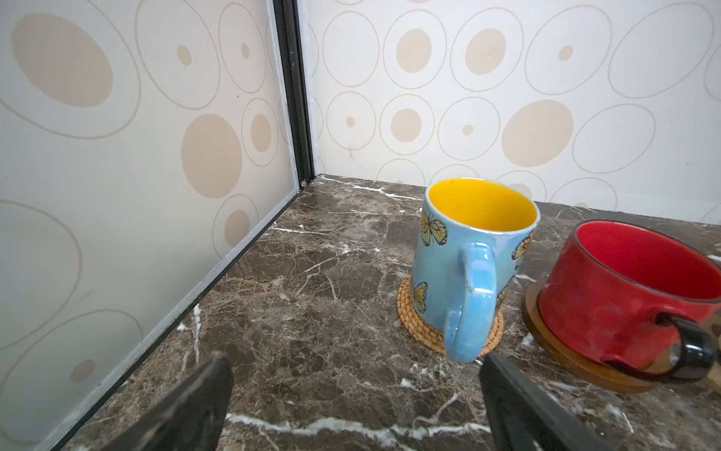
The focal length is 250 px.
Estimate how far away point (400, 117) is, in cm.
48.2
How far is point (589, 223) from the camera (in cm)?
22.7
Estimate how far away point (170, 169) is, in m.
0.290
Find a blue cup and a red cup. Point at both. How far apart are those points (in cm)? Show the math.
Blue cup: at (479, 220), depth ≈ 23.7 cm
Red cup: at (629, 284), depth ≈ 17.2 cm
Offset across the image ≈ 8.2 cm
Depth offset = 23.7 - 17.2 = 6.5 cm
Distance = sqrt(offset across the image^2 + depth offset^2) = sqrt(8.2^2 + 6.5^2) = 10.5 cm
